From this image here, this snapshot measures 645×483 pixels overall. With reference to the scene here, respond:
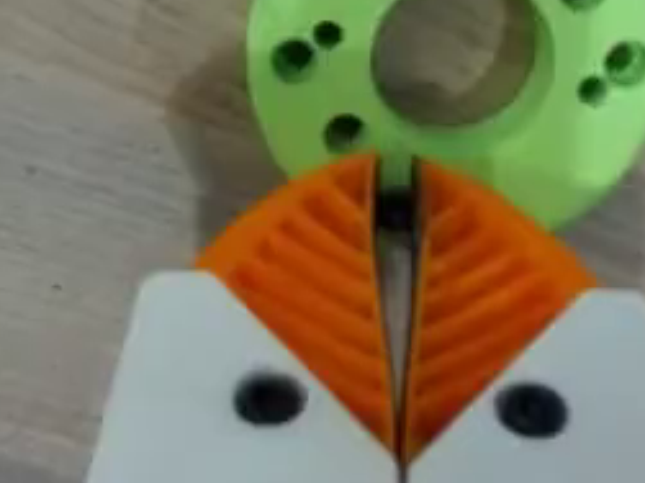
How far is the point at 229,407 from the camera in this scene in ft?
0.47

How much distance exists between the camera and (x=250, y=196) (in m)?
0.22

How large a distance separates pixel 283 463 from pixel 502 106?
0.366 ft

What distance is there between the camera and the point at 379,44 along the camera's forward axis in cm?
20.7

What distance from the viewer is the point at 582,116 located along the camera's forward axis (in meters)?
0.20

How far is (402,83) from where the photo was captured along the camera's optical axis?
0.692 feet

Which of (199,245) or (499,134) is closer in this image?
(499,134)

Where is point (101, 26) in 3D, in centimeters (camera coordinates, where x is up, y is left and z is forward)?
(4.7, 4.9, 20.7)

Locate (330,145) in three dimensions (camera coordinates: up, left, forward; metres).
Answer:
(0.021, -0.002, 0.200)

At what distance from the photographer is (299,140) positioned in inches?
7.80

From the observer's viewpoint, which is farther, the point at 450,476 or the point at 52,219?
the point at 52,219

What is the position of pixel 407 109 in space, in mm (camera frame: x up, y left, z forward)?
(30, -19, 213)

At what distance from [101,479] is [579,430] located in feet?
0.21

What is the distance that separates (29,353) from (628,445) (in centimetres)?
15.9

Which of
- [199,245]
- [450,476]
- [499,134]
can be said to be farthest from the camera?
[199,245]

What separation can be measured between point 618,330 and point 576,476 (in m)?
0.03

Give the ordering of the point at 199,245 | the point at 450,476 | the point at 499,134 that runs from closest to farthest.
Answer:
the point at 450,476 < the point at 499,134 < the point at 199,245

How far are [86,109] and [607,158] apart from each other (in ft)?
0.39

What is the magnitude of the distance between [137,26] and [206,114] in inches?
0.97

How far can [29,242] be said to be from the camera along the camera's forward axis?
0.744 feet

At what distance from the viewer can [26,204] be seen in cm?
22.3

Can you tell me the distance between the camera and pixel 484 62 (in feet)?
0.69
